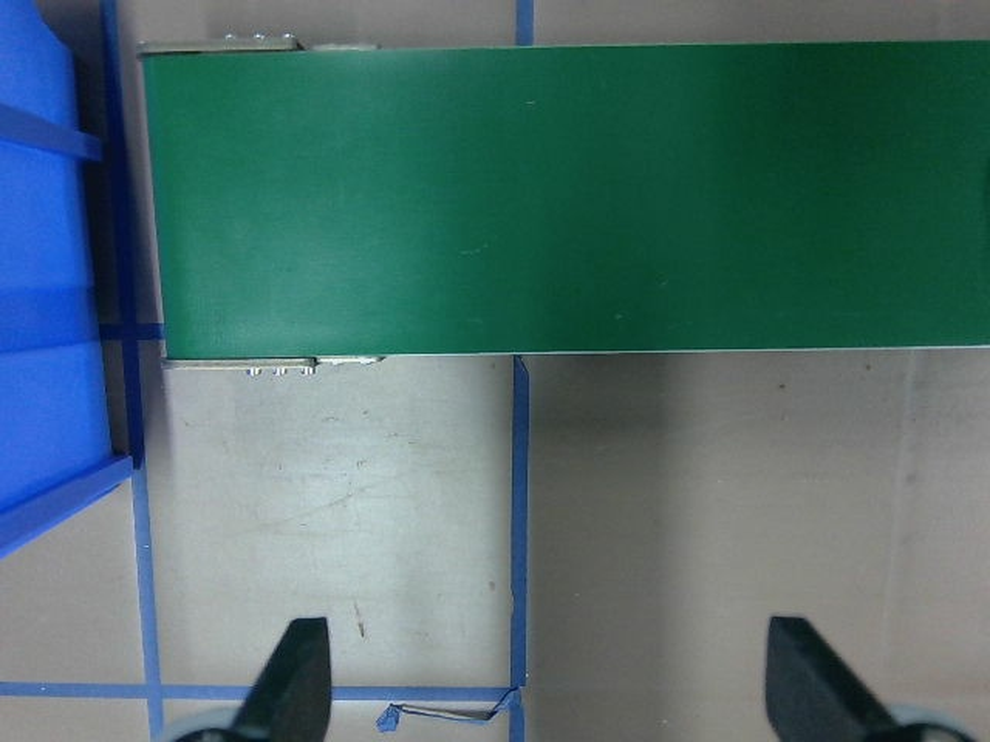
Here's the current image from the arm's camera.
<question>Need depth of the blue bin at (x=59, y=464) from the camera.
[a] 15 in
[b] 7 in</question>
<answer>a</answer>
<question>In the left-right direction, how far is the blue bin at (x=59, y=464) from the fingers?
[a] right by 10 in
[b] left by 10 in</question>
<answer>b</answer>
